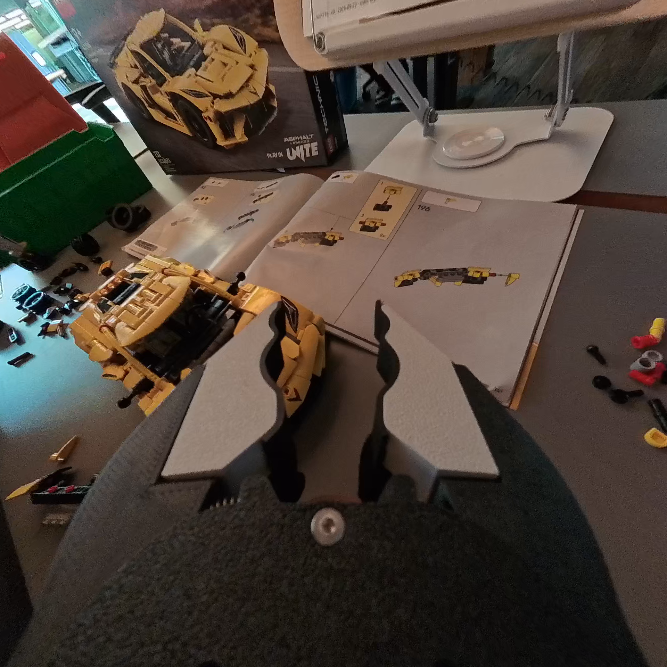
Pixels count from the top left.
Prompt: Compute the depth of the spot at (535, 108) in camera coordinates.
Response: 32.9 centimeters

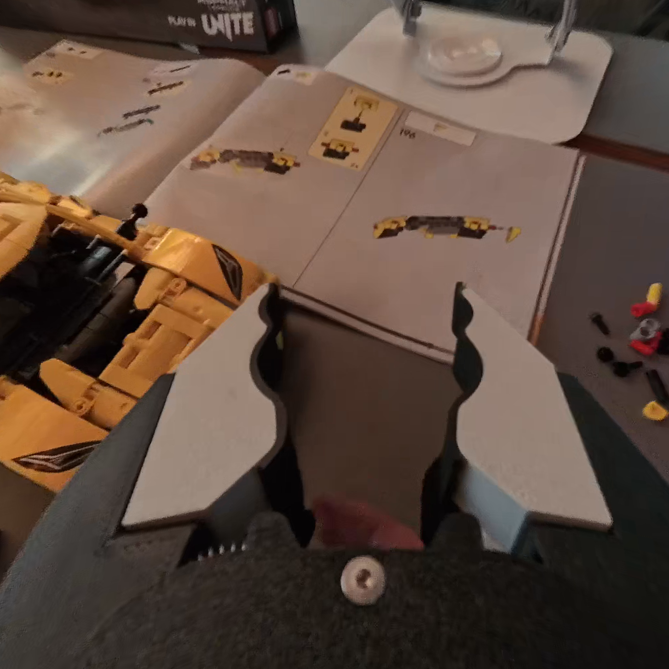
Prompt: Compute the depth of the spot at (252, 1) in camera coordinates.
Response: 32.3 centimeters

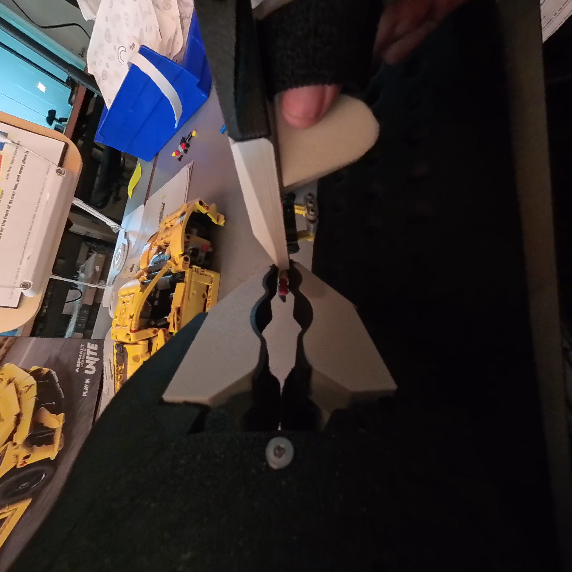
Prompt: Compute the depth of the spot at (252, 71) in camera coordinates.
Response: 7.5 centimeters

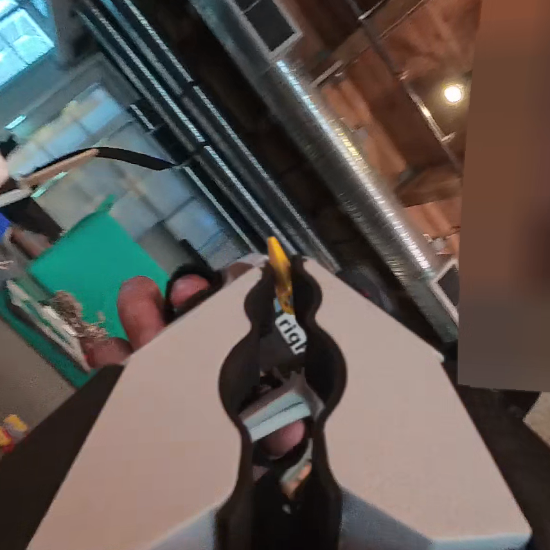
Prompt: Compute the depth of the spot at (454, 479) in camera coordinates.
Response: 7.1 centimeters

